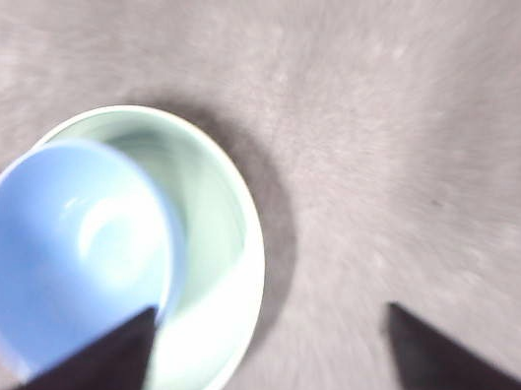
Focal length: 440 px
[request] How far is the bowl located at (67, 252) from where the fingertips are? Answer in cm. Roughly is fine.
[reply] 22
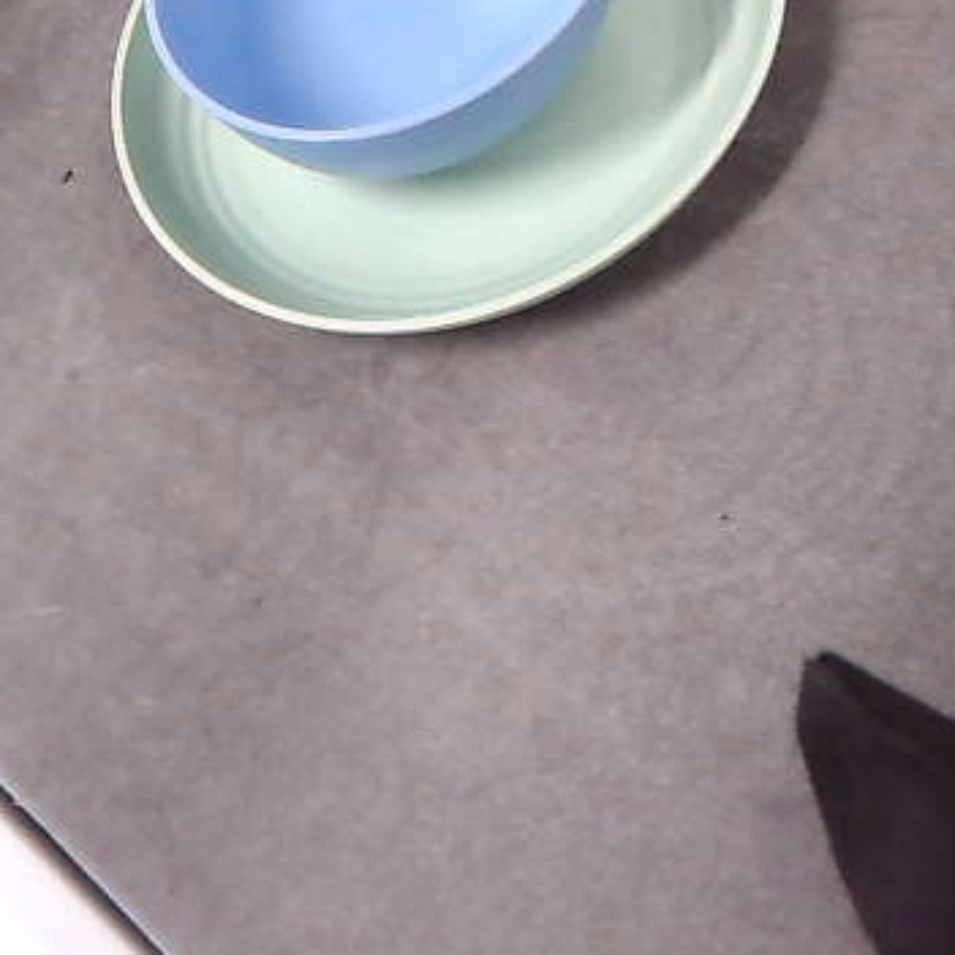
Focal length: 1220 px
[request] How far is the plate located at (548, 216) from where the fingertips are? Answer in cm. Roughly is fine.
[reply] 24
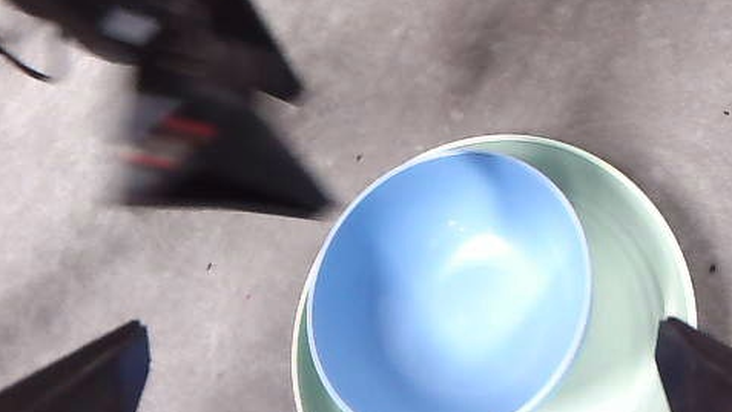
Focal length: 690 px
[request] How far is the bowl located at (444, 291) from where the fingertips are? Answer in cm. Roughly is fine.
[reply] 25
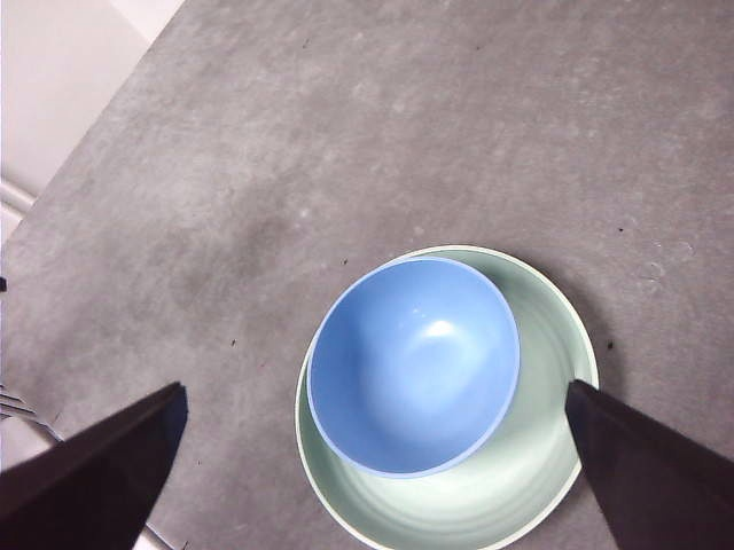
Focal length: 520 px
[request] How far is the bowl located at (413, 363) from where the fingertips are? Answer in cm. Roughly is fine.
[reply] 25
